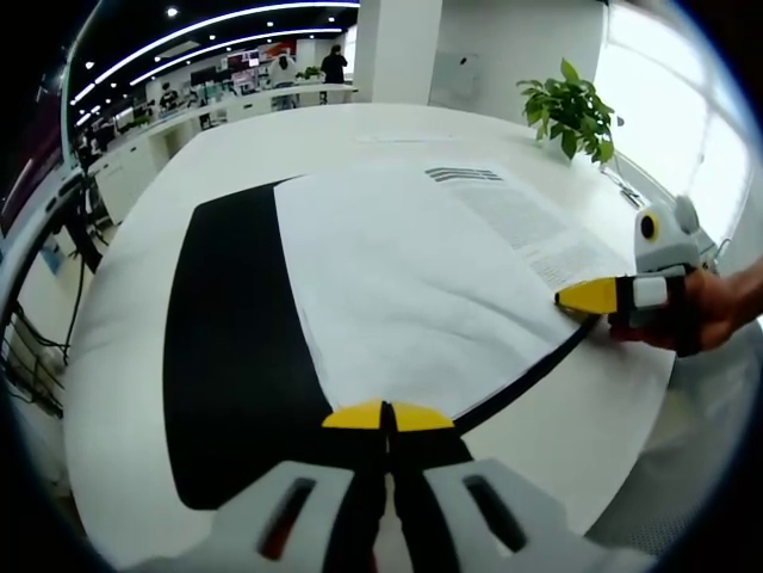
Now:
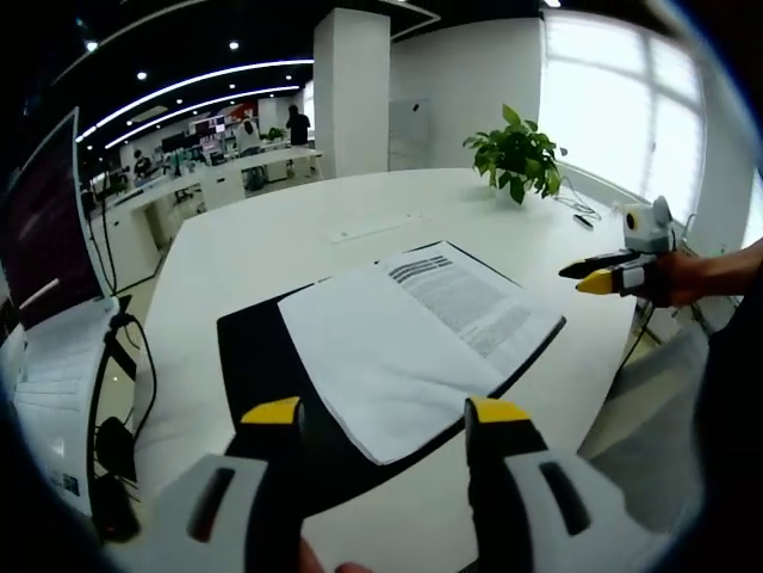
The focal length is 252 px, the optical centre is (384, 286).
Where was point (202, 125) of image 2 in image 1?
[234, 59]
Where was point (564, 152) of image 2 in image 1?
[620, 121]
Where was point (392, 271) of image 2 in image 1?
[430, 170]
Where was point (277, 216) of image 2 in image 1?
[299, 123]
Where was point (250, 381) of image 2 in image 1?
[210, 278]
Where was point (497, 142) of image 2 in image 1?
[552, 93]
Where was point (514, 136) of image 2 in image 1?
[570, 92]
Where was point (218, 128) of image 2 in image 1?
[252, 62]
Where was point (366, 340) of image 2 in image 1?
[386, 234]
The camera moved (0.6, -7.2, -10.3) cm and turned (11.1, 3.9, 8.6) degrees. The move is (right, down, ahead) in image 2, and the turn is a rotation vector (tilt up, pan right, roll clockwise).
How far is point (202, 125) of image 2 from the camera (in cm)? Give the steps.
Match in image 1: (234, 59)
Lens distortion: too large to triangulate
Depth by eye ≈ 298.9 cm
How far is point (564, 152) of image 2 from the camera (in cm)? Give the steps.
Match in image 1: (620, 121)
Lens distortion: too large to triangulate
Depth by eye ≈ 68.7 cm
